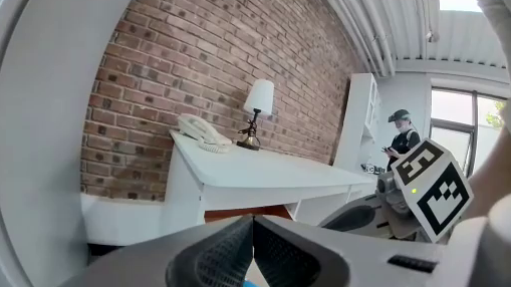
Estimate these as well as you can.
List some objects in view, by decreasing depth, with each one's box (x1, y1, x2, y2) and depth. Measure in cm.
white shelf cabinet: [334, 73, 380, 174]; 142.9 cm
white table lamp: [237, 79, 274, 151]; 75.2 cm
white telephone: [178, 113, 232, 154]; 53.3 cm
white desk: [161, 131, 370, 234]; 21.0 cm

